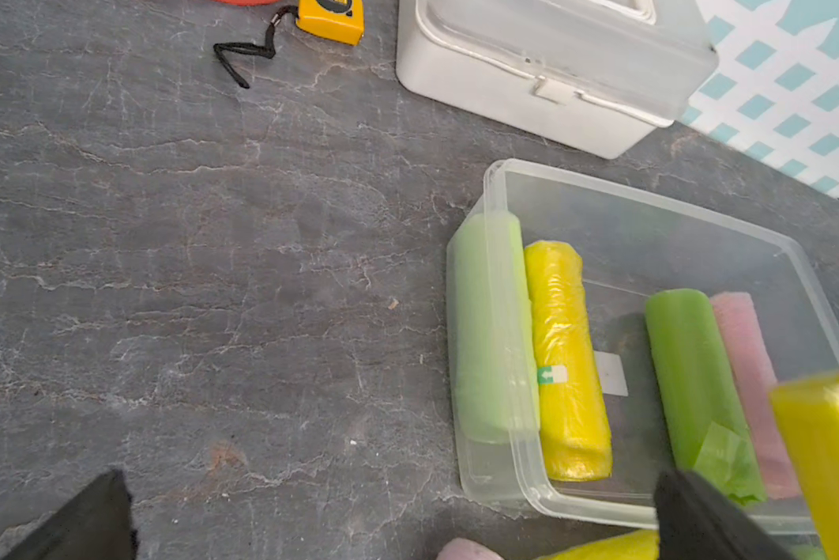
Please say distance from gripper finger tip until the storage box @ (x=652, y=243).
Answer:
Approximately 39.5 cm.
Along the tool's pointing axis, how far past the tip is the bright green roll @ (x=705, y=424)?
Answer:
Approximately 20.6 cm.
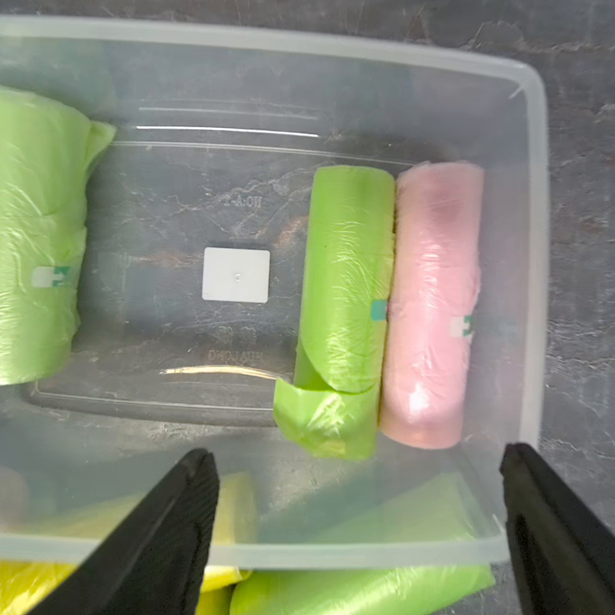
Please say distance from gripper finger tip until the green roll @ (x=40, y=143).
Answer:
Approximately 22.7 cm.
Along the tool's pointing axis, how far past the tip is the pink roll @ (x=437, y=191)?
Answer:
Approximately 13.8 cm.
